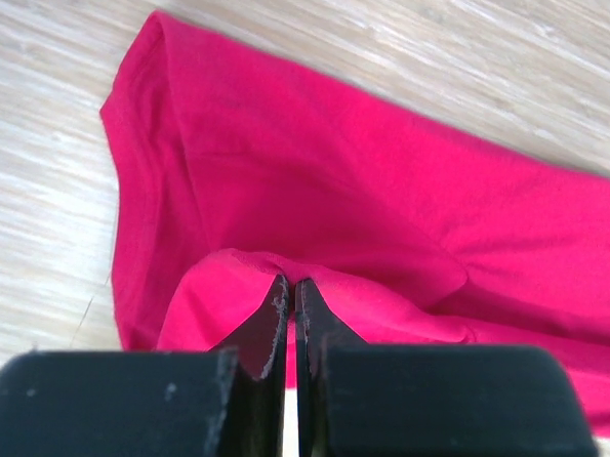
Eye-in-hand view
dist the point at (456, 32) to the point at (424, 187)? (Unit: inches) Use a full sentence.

Measured in 3D, the distance from the point at (456, 32) to the point at (424, 187) is 3.6 inches.

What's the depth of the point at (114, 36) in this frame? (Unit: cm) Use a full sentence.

The point at (114, 36) is at a depth of 22.0 centimetres.

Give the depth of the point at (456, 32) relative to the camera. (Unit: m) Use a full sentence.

The range from the camera to the point at (456, 32) is 0.231 metres.

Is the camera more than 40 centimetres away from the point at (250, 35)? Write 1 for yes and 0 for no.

0

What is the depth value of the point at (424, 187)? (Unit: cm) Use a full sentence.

The z-distance from the camera to the point at (424, 187) is 25.9 centimetres.

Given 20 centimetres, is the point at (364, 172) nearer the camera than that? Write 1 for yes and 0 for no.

0

